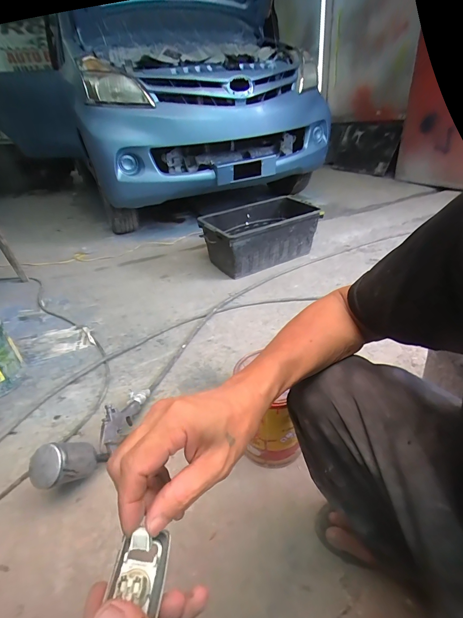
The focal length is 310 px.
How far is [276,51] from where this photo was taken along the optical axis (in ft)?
5.318

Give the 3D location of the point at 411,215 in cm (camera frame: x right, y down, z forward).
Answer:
(101.9, -52.9, 173.7)

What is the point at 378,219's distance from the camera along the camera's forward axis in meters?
1.752

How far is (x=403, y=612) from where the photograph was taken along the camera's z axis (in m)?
0.481

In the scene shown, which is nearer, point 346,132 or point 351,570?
point 351,570

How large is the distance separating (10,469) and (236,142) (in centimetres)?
149.1

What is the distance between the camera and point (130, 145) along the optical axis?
1363mm

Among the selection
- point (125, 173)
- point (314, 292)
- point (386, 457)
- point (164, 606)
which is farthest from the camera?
point (125, 173)

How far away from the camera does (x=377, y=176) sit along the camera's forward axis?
2.289m

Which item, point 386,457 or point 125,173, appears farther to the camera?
point 125,173

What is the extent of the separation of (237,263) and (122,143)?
0.722 meters

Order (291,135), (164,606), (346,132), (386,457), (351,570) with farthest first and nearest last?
(346,132) → (291,135) → (351,570) → (386,457) → (164,606)

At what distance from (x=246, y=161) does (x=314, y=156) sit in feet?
1.766

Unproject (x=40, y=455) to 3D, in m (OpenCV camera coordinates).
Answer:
(-0.377, 0.288, 0.604)

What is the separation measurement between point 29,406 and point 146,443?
2.784 feet

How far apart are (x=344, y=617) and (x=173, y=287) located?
1206 millimetres

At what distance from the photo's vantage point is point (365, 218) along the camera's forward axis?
1.799m

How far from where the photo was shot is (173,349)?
3.488 ft

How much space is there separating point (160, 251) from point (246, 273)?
0.592m

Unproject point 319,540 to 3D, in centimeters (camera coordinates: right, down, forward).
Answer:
(16.4, 43.1, 57.3)

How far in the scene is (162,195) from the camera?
5.299 ft

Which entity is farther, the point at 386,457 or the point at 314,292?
the point at 314,292

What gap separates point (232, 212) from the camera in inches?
58.82
